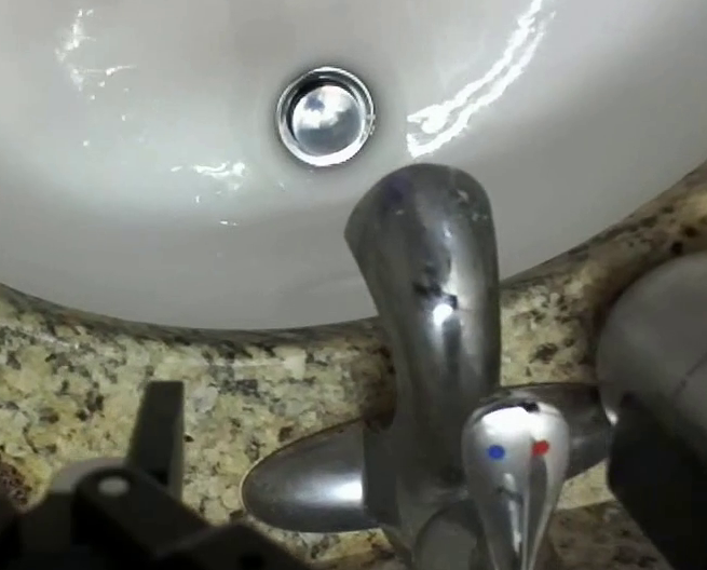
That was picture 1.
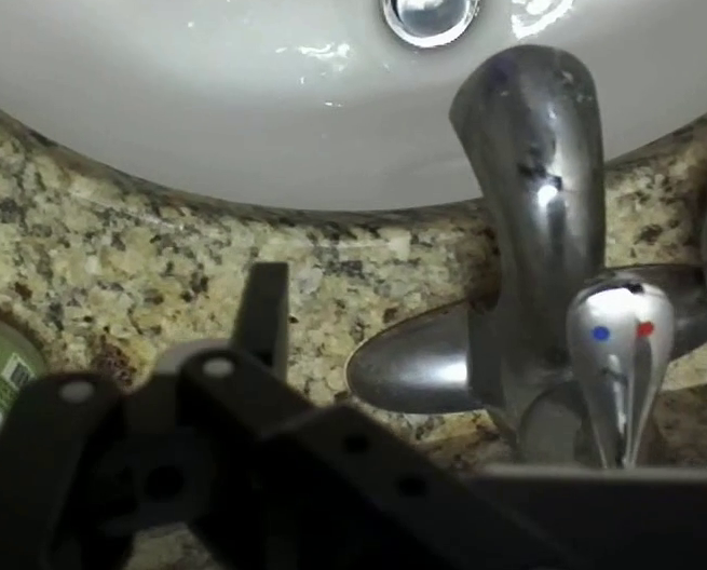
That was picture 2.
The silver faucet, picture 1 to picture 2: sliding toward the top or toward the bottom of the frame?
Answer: toward the top
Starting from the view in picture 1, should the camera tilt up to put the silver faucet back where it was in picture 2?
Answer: no
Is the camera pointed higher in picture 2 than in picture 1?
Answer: no
